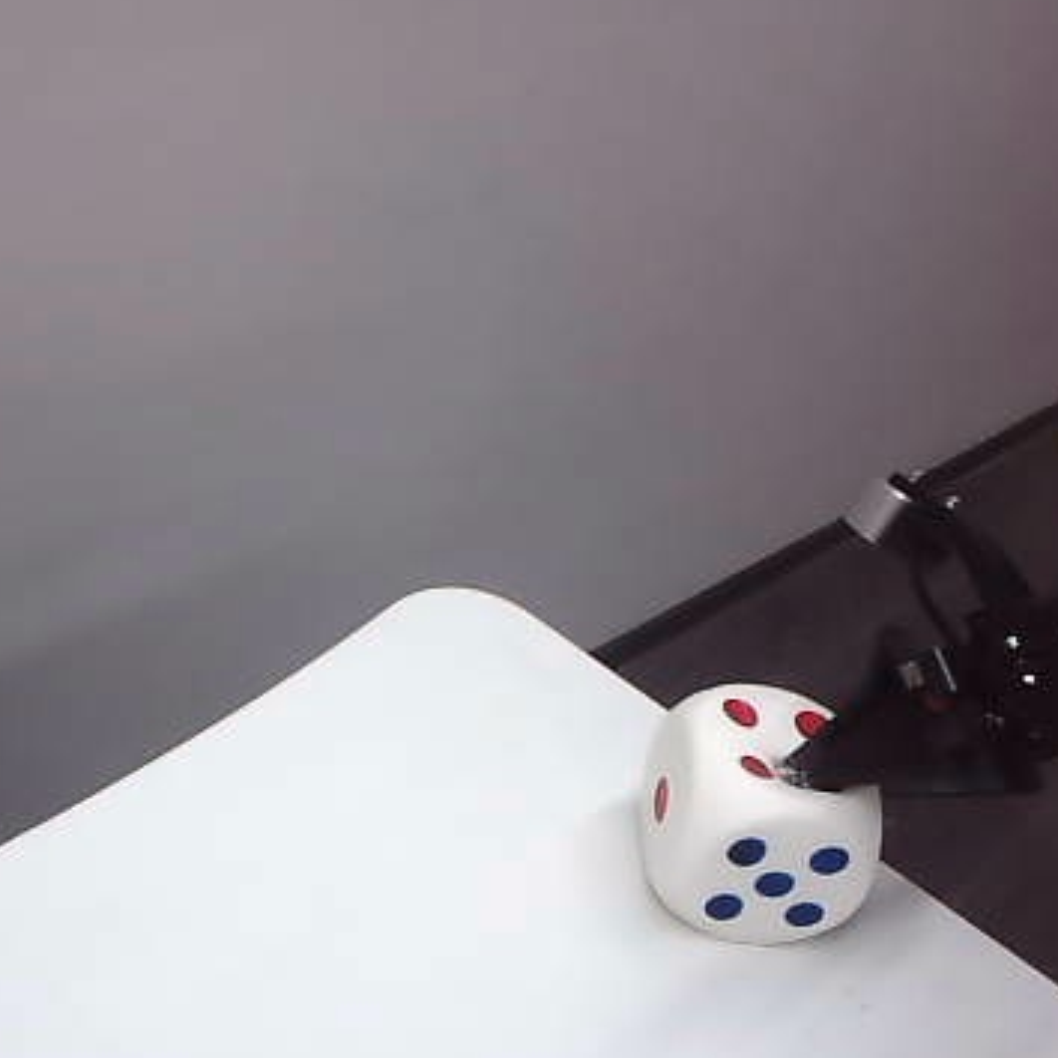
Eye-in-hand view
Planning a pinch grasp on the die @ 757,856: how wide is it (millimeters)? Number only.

100

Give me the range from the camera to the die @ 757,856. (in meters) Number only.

0.551

